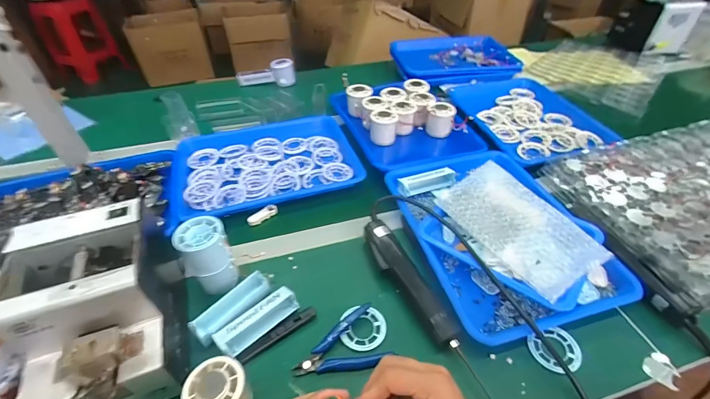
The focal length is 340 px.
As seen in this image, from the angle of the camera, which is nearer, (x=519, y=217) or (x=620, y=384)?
(x=519, y=217)

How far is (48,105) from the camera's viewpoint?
0.619 m

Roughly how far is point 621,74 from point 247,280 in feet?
4.057

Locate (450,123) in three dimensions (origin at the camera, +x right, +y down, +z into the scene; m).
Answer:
(0.206, -0.165, 0.735)

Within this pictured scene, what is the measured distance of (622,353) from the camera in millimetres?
529

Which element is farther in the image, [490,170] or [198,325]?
[490,170]

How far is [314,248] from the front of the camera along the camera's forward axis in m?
0.531

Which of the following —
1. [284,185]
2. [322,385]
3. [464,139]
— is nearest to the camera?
[322,385]

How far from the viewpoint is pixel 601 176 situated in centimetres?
59.0

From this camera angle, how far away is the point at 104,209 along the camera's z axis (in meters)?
0.384

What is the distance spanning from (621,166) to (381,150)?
0.446 meters

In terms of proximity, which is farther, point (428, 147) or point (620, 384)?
point (428, 147)

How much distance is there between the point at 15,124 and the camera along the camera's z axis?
750mm

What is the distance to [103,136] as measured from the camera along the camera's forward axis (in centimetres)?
97.0

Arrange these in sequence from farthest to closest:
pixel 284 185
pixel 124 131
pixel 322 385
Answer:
pixel 124 131
pixel 284 185
pixel 322 385

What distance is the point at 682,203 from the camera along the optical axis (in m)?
0.541

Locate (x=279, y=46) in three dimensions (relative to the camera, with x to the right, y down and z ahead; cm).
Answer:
(-56.7, -114.9, 255.4)

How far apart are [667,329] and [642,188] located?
23.4 cm

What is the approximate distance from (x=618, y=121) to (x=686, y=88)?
2.606ft

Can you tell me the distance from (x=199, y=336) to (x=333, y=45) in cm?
176.6

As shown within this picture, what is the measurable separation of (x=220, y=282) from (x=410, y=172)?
383mm

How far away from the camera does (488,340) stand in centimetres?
40.1

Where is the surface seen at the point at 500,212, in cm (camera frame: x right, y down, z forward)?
(21.9, 1.9, 51.3)
